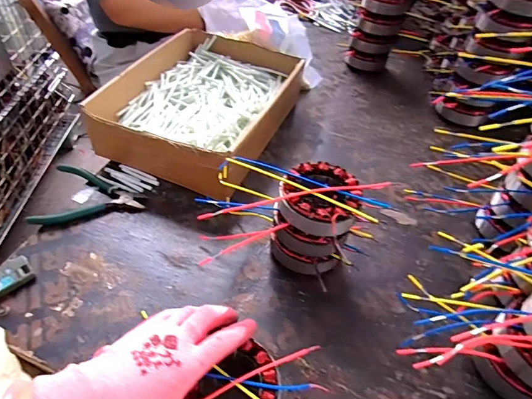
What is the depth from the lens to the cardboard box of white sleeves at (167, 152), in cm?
64.3
